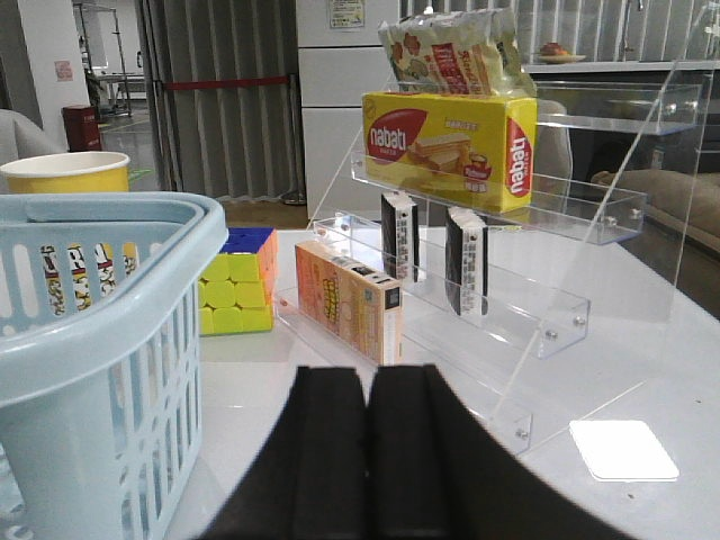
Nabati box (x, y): x=450, y=135
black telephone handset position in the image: Black telephone handset not visible.
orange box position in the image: x=349, y=298
